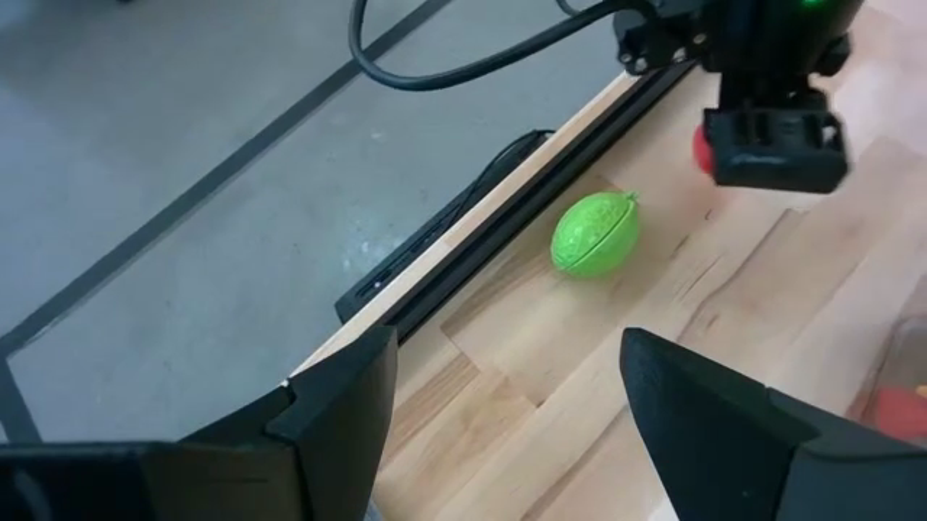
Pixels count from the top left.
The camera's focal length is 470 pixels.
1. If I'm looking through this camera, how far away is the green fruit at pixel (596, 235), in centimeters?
30.0 cm
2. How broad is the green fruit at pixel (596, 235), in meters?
0.057 m
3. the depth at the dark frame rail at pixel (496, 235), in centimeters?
34.0 cm
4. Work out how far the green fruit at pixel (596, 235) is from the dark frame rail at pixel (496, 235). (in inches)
2.9 in
